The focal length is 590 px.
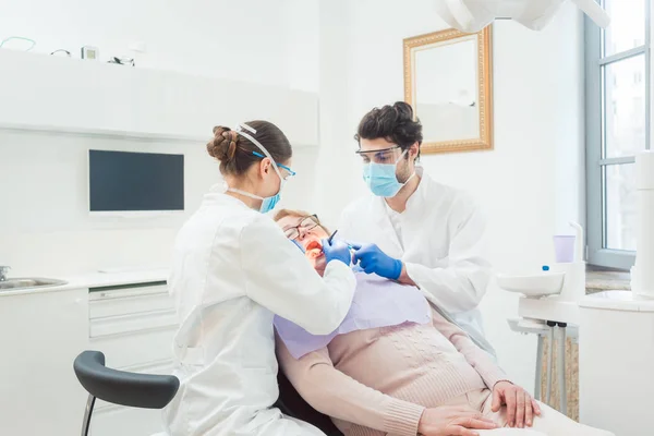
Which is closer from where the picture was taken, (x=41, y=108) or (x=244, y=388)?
(x=244, y=388)

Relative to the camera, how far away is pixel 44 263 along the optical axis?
130 inches

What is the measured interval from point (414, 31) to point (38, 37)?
2.23 metres

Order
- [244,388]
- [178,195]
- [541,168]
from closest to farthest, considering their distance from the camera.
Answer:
[244,388] < [541,168] < [178,195]

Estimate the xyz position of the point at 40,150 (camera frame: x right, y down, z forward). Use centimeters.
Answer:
(-159, -37, 329)

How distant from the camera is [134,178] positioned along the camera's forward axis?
3.55m

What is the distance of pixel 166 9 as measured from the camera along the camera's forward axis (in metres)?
3.84

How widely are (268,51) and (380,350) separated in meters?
3.22

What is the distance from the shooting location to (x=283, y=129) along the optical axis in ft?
12.9

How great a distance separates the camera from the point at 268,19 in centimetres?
434

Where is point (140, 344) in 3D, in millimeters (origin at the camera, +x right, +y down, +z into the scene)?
(-989, 672, 3135)

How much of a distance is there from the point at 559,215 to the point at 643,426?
1685 millimetres

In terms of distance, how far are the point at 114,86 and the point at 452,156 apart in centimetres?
198

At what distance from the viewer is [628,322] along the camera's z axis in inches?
62.1

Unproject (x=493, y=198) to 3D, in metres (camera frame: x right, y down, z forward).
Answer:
(0.95, -0.11, 3.39)

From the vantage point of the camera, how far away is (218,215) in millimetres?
1439

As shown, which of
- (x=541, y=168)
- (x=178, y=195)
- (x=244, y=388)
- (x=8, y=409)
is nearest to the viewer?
(x=244, y=388)

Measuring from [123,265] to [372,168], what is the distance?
2.08 metres

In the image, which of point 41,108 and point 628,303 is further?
point 41,108

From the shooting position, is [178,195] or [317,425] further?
[178,195]

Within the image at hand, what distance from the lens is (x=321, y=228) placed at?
1949 millimetres

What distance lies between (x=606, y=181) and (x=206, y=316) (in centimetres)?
249

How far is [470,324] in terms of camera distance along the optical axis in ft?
6.56
